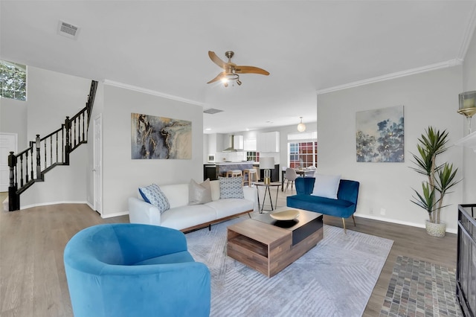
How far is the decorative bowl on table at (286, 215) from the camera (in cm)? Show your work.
Edge pixels: (270, 216), (299, 212)
Actual size: about 37.2 cm
Size in the image = sqrt((299 - 270)^2 + (216 - 212)^2) = 29 px
Focal length: about 210 px
Distance = focal length * actual size / size in the image = 210 * 37.2 / 29 = 269.4 cm
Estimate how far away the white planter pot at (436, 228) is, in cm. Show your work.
Edge pixels: (425, 228), (445, 228)
Actual size: about 30.1 cm
Size in the image = 445 - 425 = 20 px
Distance = focal length * actual size / size in the image = 210 * 30.1 / 20 = 316.1 cm
